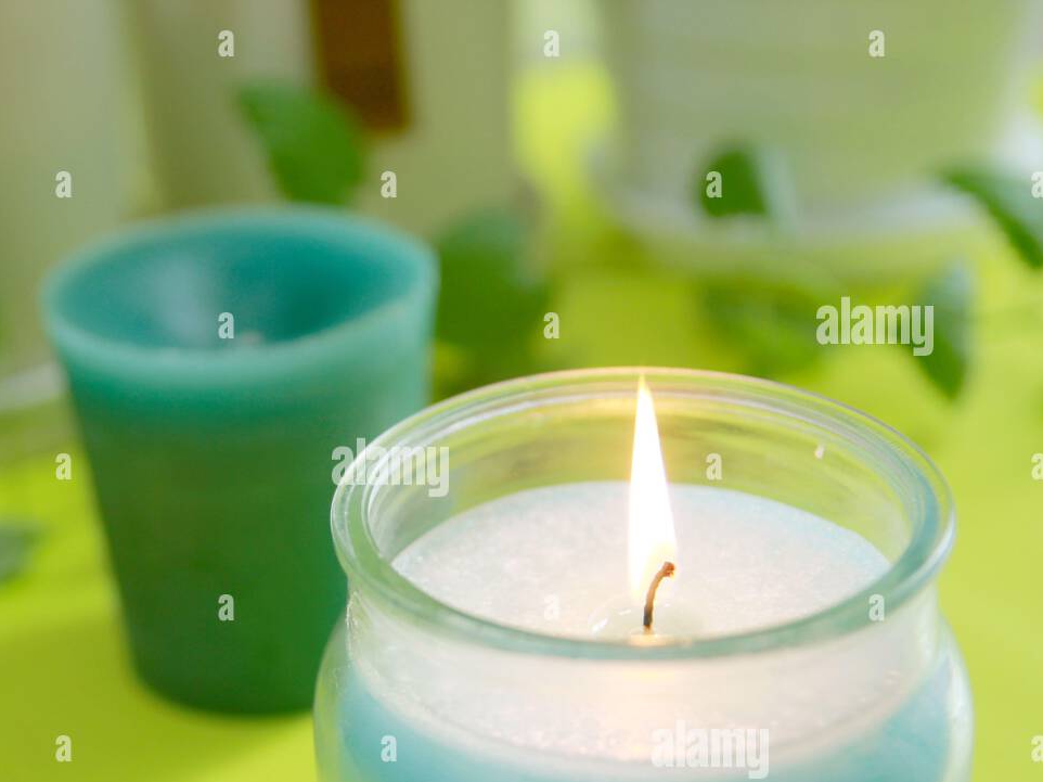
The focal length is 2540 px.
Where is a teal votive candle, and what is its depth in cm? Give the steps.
Location: (236, 427)
Endpoints: (203, 703), (262, 212)
Apparent size = √((262 − 203)² + (703 − 212)²) = 495 px
Real size ≈ 6.9 cm
Distance = focal length × real size ÷ apparent size = 2540 × 6.9 ÷ 495 = 35.4 cm
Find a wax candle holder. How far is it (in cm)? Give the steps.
Location: (581, 719)
Endpoints: (316, 708), (964, 686)
Apparent size = √((964 − 316)² + (708 − 686)²) = 648 px
Real size ≈ 6.2 cm
Distance = focal length × real size ÷ apparent size = 2540 × 6.2 ÷ 648 = 24.3 cm
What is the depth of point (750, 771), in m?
0.238
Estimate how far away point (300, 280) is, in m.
0.377
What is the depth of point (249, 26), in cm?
44.5
